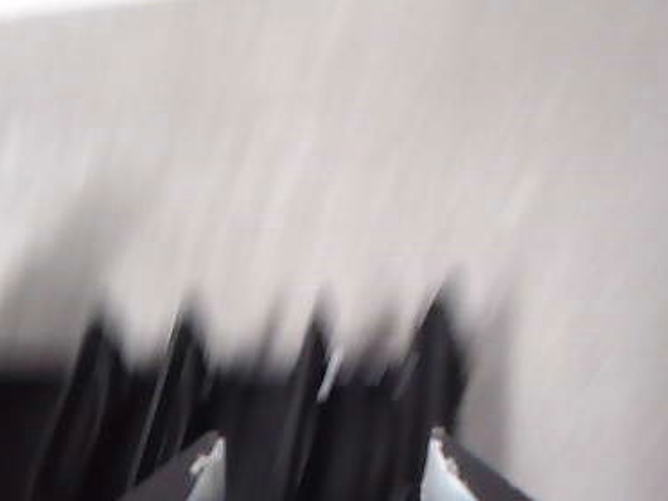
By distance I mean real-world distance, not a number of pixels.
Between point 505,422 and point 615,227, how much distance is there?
0.462 ft

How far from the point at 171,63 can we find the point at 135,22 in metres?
0.079

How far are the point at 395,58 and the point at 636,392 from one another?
1.056 ft

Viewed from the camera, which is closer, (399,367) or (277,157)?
(399,367)

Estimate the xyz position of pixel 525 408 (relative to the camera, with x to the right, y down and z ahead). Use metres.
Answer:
(0.100, 0.083, 0.422)

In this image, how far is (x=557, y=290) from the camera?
46.2cm

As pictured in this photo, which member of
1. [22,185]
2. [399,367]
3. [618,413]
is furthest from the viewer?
[22,185]

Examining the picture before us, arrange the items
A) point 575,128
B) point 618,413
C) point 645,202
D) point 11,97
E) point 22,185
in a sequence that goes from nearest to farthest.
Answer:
point 618,413
point 645,202
point 575,128
point 22,185
point 11,97

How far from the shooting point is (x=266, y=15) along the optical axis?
694 mm

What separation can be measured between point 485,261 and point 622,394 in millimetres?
115

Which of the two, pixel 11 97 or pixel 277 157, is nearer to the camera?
pixel 277 157

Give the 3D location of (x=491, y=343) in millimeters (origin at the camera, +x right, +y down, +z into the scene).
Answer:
(88, 52, 451)

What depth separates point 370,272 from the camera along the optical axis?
19.90 inches

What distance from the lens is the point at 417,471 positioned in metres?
0.331

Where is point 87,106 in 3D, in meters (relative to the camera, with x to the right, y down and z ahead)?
(-0.206, -0.120, 0.683)

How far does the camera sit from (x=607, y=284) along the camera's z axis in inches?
17.98

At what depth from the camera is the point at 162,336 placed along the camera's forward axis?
0.515 meters

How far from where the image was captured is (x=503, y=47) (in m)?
0.600

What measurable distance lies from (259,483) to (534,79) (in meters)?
0.337

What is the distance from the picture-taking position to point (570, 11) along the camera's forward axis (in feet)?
1.985

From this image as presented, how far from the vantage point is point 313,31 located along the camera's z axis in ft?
2.188

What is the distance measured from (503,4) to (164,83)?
0.277m

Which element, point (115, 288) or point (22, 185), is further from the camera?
point (22, 185)
